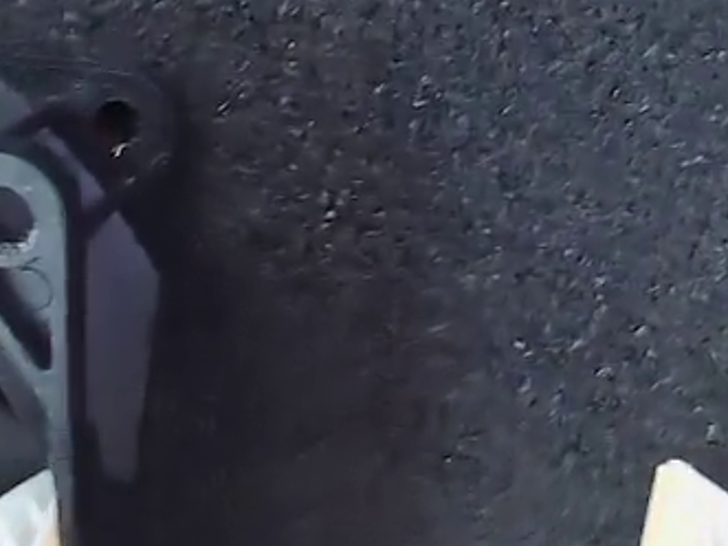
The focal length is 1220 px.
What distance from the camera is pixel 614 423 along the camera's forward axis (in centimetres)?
11.3

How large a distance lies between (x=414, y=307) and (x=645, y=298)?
0.070ft

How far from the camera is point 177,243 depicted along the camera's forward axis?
0.111 meters

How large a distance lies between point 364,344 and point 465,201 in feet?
0.055

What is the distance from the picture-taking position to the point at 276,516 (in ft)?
0.396

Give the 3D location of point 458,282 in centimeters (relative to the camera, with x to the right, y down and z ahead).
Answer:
(0.9, 0.1, 11.0)

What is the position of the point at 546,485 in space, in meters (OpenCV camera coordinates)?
(0.018, 0.021, 0.116)

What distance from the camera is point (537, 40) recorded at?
0.332 ft

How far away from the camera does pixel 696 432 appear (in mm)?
113

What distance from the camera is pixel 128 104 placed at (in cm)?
10.2

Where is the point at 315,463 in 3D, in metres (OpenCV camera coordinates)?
(-0.005, 0.019, 0.118)

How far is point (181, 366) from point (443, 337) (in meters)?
0.025

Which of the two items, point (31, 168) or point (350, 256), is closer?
point (31, 168)

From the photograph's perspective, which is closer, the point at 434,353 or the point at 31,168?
the point at 31,168

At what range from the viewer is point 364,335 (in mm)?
113

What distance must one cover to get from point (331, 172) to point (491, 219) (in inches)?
0.58

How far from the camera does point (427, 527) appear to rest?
0.119m

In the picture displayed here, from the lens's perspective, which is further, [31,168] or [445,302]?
[445,302]

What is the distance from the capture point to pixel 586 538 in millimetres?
118
